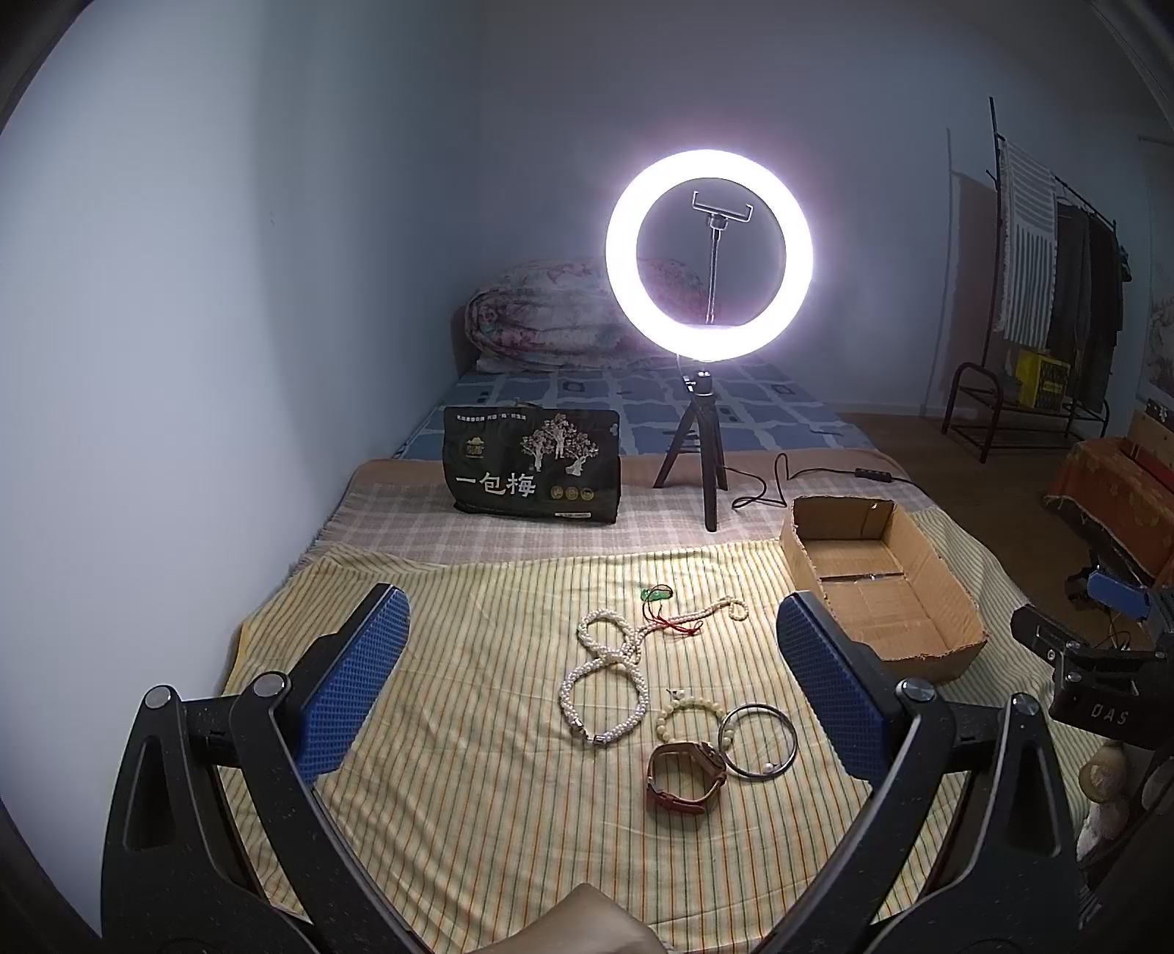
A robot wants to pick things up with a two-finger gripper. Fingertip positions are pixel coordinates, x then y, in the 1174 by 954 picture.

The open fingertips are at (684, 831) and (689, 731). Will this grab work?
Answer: Yes

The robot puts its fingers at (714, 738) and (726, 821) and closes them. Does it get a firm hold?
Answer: No

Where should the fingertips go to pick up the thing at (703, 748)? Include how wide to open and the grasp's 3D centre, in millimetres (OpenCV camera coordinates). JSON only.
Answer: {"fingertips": [[632, 762], [734, 794]], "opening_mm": 82, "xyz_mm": [70, 233, 268]}

